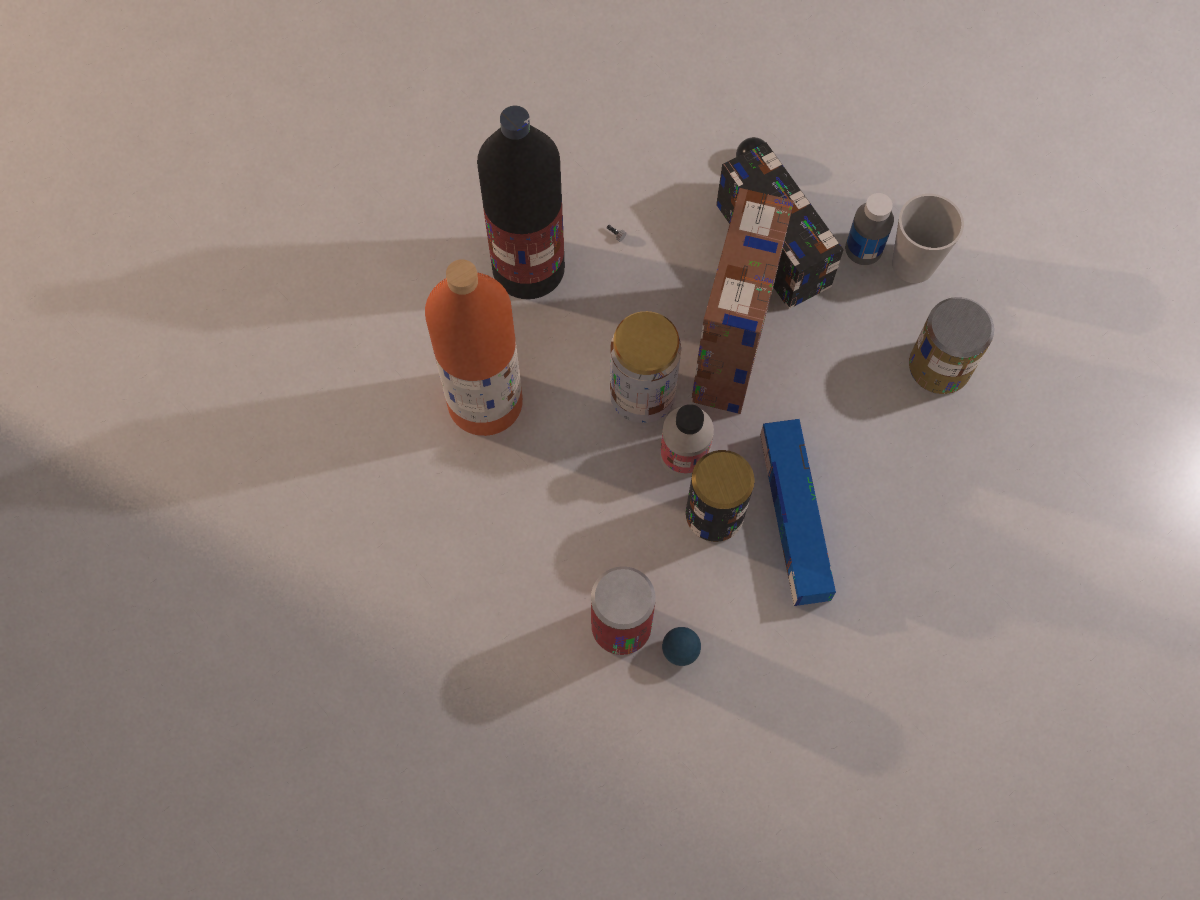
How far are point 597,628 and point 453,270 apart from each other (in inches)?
15.89

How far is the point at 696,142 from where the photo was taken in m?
1.799

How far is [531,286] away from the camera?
1689 mm

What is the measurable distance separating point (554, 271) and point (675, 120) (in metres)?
0.284

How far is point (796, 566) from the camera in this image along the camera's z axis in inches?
61.42

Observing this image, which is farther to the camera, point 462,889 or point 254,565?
point 254,565

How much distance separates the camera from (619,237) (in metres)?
1.736

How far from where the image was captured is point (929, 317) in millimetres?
1592

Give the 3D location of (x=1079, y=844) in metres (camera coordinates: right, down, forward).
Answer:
(0.498, 0.410, 1.490)

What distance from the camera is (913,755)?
1523mm

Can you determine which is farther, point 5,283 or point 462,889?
point 5,283

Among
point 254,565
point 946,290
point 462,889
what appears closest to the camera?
point 462,889

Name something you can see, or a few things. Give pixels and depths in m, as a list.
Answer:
- bottle (685, 439): 1.554 m

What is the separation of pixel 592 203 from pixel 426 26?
1.119 feet

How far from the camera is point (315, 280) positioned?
5.669 feet

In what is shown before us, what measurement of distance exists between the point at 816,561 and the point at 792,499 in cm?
7.5

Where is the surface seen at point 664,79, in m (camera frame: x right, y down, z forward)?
(0.082, -0.473, 1.833)

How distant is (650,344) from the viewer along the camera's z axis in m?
1.535
